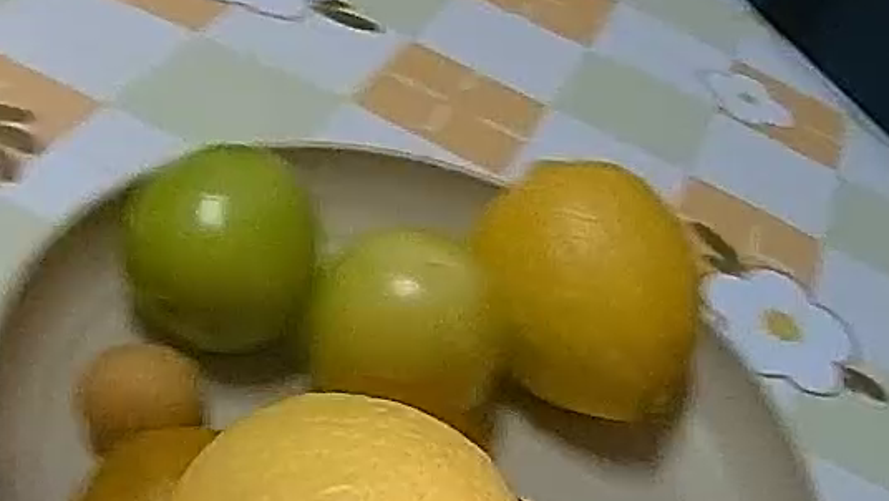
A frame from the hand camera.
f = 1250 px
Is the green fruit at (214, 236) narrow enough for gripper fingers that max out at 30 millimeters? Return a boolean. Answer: False
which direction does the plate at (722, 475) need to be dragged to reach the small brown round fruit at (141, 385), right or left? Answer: Left
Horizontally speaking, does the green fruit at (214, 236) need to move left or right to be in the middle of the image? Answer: Right
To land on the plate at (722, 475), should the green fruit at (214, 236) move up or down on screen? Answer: Down
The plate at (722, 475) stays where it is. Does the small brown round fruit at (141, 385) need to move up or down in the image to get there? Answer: Down
